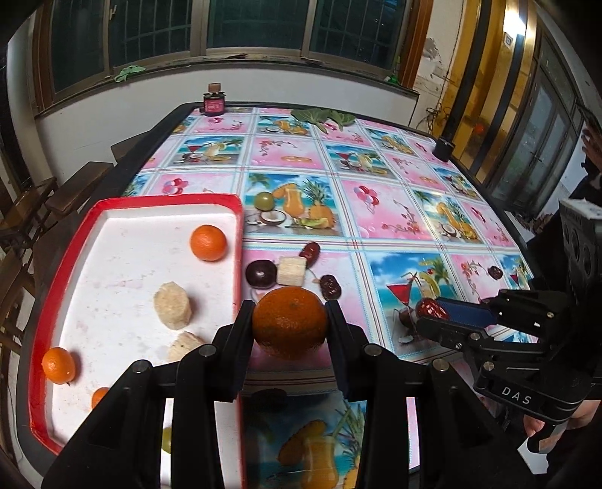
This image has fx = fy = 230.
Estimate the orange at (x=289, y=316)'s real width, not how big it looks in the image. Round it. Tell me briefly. The orange at (x=289, y=316) measures 3 cm across.
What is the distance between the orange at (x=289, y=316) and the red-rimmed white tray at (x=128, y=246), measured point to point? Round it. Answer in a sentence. In the real scene, the orange at (x=289, y=316) and the red-rimmed white tray at (x=128, y=246) are separated by 23 cm, point to point.
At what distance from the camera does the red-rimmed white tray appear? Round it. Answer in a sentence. The red-rimmed white tray appears at a camera distance of 22 cm.
